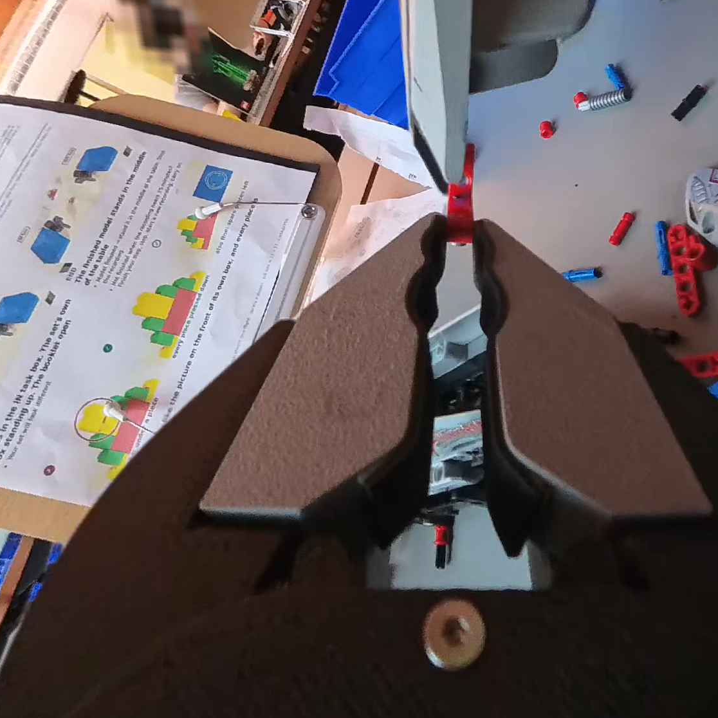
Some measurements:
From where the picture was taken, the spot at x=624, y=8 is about 24.2 centimeters away.
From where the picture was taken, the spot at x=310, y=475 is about 7.5 centimeters away.
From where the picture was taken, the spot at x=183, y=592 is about 6.7 centimeters away.
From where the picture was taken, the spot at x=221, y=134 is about 45.9 centimeters away.
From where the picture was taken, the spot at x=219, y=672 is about 5.6 centimeters away.
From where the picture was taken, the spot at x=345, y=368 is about 8.8 centimeters away.
